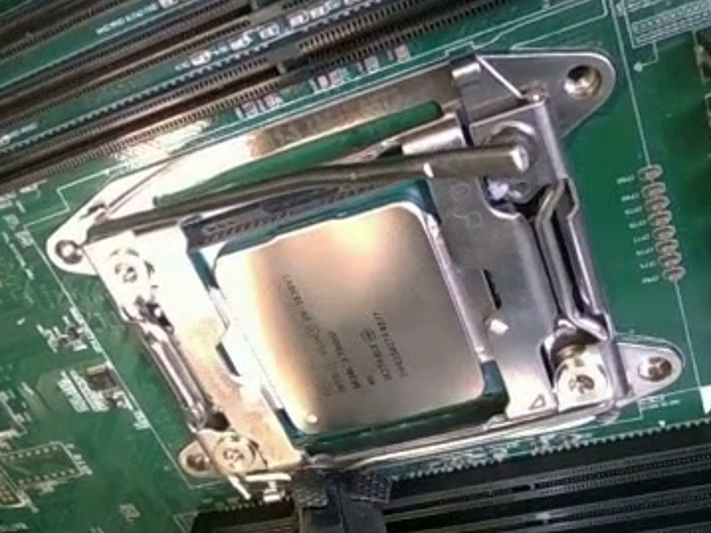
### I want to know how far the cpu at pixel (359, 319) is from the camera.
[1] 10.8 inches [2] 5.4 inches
[2]

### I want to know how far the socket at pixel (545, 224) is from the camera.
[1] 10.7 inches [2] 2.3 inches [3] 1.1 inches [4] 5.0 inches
[4]

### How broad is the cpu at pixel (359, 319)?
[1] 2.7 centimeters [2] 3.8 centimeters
[2]

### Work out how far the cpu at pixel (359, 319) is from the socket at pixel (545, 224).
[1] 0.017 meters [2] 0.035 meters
[2]

